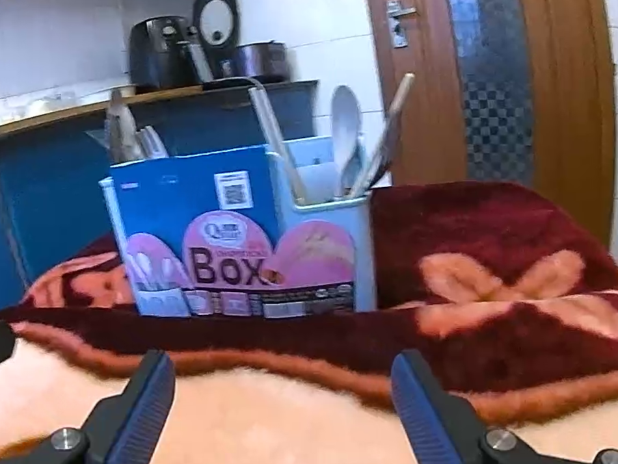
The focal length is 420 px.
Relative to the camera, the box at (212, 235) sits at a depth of 27 centimeters.
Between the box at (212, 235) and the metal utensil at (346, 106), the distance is 13 centimeters.
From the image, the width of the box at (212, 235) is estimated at 11 centimeters.
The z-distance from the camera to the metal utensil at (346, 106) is 28 centimeters.
